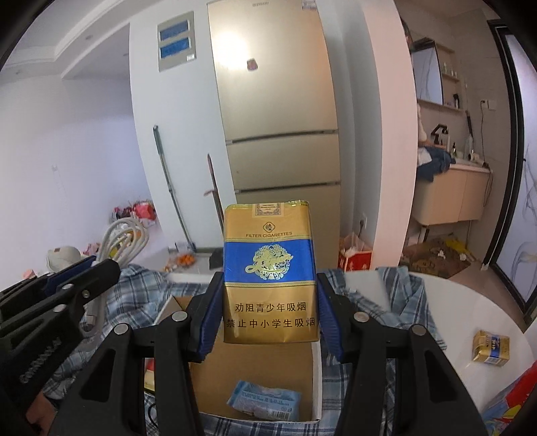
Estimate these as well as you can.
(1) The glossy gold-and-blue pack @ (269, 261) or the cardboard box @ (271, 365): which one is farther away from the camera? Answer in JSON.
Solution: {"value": "cardboard box"}
